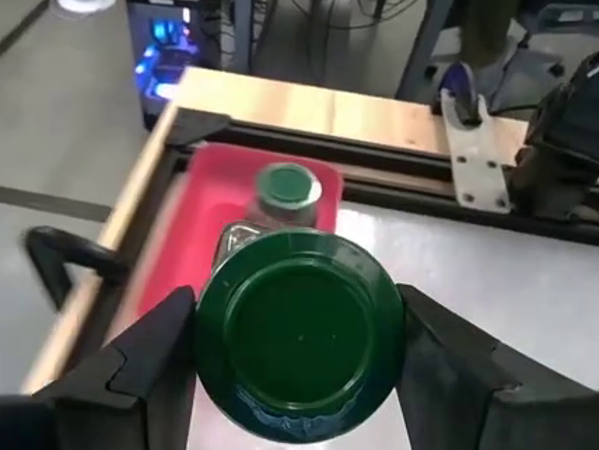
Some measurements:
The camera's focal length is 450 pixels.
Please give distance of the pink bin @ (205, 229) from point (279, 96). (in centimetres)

The distance is about 22.9 centimetres.

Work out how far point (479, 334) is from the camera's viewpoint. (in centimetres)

Approximately 8.4 centimetres.

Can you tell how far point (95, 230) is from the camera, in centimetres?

About 143.0 centimetres.

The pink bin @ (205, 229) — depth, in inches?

Roughly 16.2 inches.

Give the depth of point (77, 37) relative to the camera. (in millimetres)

2127 millimetres, roughly.

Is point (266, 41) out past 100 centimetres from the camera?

Yep

